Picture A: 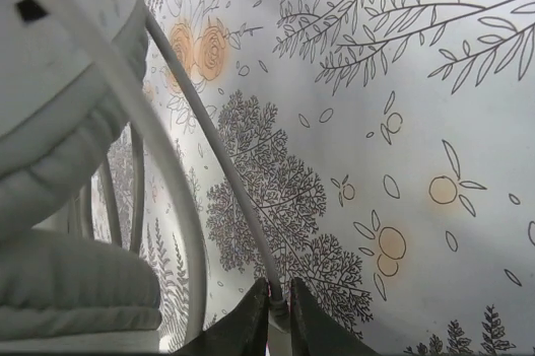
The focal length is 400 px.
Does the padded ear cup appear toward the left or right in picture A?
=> left
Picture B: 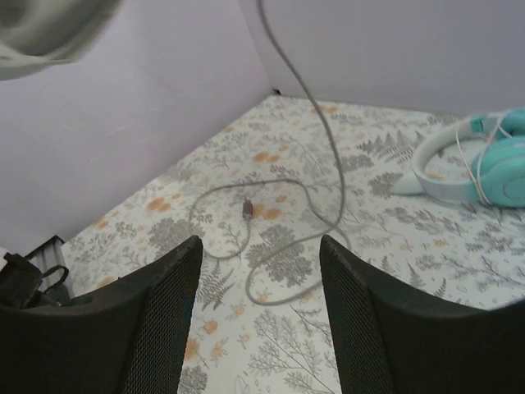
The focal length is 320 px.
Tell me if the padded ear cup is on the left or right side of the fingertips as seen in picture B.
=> right
